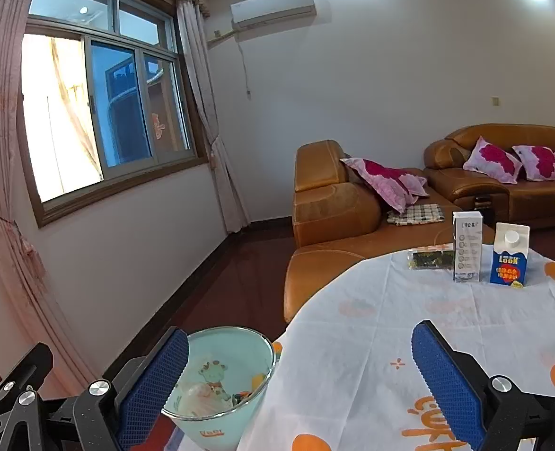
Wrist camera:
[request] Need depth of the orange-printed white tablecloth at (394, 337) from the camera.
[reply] roughly 39.3cm
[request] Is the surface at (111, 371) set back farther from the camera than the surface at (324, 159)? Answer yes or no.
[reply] no
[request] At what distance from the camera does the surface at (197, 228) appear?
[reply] roughly 234.4cm
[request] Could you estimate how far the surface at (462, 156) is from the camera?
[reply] roughly 216.3cm
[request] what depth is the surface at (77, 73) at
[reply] roughly 123.0cm
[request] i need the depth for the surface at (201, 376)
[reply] roughly 52.1cm
